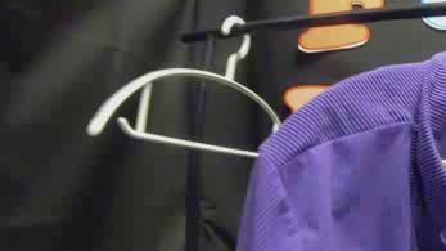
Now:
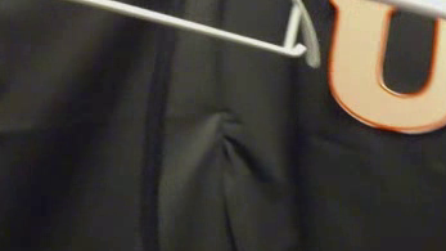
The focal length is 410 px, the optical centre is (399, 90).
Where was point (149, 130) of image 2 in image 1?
[189, 222]
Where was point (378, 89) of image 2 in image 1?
hidden
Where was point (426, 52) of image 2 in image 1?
hidden
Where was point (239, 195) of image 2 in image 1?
out of view
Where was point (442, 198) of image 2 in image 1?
out of view
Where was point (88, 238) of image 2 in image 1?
out of view
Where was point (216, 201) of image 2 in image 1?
out of view
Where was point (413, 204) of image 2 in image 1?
out of view
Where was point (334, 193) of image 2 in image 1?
out of view
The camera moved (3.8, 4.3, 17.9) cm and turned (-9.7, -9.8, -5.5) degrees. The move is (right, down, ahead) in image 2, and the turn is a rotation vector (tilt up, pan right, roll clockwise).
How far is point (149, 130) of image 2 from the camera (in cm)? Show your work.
Same point in image 1: (189, 222)
Lens distortion: too large to triangulate
Depth ~ 33.6 cm
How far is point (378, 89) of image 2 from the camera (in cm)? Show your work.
Same point in image 1: hidden, so can't triangulate
Depth ~ 76.3 cm
